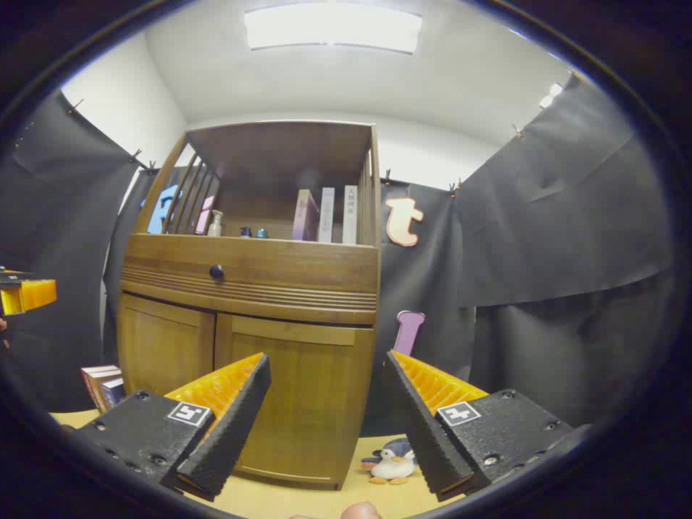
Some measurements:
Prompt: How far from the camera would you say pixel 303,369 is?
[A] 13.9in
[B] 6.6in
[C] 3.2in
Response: [A]

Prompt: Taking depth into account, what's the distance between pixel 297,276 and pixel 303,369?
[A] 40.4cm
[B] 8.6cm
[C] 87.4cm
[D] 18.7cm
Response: [D]

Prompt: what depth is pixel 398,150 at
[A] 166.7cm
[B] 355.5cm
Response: [A]

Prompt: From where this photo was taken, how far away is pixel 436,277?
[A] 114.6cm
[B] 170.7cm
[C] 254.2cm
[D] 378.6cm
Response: [A]

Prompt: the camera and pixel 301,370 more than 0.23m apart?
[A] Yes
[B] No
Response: [A]

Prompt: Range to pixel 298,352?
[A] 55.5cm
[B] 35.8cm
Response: [B]

